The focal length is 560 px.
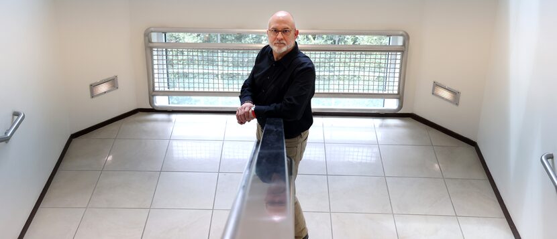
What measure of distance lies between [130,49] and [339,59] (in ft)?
5.72

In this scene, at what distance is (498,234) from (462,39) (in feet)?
5.16

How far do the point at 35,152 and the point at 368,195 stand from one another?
7.28 feet

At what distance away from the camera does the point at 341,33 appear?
14.9 ft

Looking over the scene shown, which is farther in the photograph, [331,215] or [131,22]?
[131,22]

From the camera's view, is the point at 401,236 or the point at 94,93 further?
the point at 94,93

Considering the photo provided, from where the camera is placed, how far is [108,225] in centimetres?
345

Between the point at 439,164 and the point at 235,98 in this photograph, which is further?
the point at 235,98

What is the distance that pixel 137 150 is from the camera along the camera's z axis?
4293 mm

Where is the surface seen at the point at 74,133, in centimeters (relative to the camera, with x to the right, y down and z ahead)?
(-162, 11, 444)

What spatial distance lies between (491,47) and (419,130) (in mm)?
899

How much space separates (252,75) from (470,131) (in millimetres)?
2212

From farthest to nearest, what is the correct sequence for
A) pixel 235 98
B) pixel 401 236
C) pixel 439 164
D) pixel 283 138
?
pixel 235 98 > pixel 439 164 > pixel 401 236 > pixel 283 138

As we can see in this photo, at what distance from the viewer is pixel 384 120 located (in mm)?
4855

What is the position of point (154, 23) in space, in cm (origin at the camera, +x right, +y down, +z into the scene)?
(-102, -79, 458)

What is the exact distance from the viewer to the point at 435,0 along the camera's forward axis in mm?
4375

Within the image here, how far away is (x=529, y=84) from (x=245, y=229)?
245 centimetres

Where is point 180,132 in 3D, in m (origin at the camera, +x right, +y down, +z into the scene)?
(-0.80, 0.11, 4.57)

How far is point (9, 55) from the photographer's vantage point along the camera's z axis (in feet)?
10.8

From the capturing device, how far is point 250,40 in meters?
4.65

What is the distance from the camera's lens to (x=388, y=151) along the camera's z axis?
14.1ft

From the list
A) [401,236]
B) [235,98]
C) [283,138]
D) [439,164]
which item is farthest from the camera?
[235,98]

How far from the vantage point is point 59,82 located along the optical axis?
4133mm
